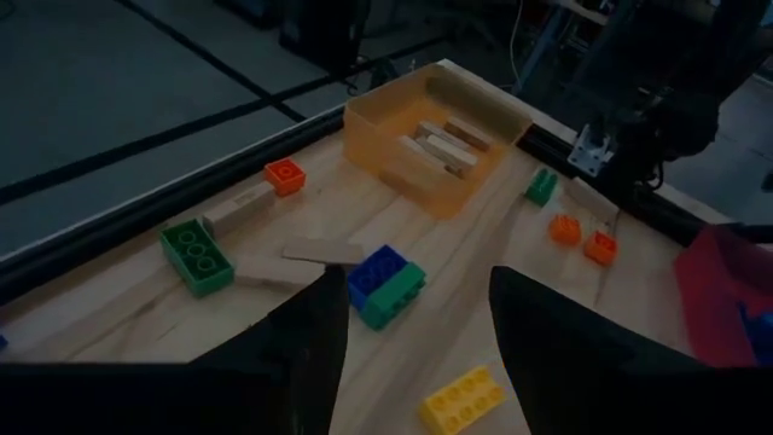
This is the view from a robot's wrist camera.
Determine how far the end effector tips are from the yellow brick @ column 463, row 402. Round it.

about 0.23 metres

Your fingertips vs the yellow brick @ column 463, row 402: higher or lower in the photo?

higher

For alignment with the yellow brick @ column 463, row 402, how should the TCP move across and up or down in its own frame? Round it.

right by 0.05 metres and down by 0.18 metres

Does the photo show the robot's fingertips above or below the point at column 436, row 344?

above

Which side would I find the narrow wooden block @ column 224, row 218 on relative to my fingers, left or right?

left

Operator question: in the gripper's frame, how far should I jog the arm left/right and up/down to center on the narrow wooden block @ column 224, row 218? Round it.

left by 0.16 metres and down by 0.06 metres

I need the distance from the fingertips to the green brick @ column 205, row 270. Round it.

about 0.26 metres

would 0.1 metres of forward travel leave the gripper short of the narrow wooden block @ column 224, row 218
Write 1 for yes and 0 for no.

1

